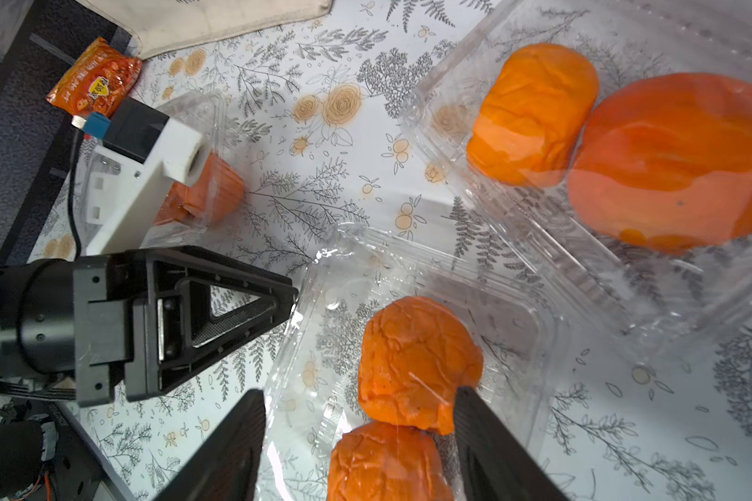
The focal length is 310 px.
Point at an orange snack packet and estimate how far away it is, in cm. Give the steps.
Location: (93, 87)
Edges: (72, 115), (118, 51)
Apparent size = sqrt((118 - 72)^2 + (115 - 51)^2) = 79 px
Actual size: about 10.9 cm
Depth = focal length * actual size / apparent size = 310 * 10.9 / 79 = 42.8 cm
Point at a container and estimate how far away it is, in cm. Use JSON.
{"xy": [367, 268], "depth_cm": 24.0}
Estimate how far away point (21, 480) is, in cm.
30.3
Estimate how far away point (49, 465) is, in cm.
31.6
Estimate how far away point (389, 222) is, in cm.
24.3
